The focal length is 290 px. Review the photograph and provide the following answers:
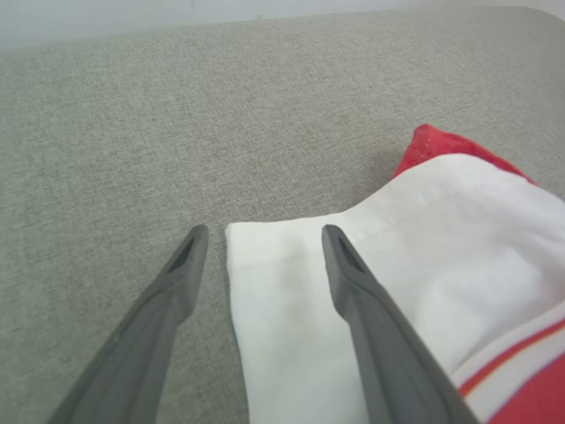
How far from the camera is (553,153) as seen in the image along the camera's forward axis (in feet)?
0.62

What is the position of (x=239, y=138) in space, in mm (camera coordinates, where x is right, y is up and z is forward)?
(-21, 36, 138)

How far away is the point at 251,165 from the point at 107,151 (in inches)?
2.51

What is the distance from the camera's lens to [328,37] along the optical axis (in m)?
0.20

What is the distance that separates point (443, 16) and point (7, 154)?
341 mm

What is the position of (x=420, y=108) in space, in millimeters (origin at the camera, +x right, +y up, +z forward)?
(83, 63, 178)

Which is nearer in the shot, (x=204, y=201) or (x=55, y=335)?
(x=55, y=335)

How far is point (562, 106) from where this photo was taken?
0.726ft

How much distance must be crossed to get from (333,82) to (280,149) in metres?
0.07

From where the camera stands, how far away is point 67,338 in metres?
0.09

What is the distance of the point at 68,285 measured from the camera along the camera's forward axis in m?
0.09

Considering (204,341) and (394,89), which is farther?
(394,89)

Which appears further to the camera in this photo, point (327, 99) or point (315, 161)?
point (327, 99)

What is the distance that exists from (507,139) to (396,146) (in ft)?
0.27

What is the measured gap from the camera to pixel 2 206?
0.10 m

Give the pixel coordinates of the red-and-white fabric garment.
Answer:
(415, 265)

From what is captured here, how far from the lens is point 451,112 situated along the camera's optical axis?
18.3 cm

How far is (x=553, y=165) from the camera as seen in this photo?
0.18 m
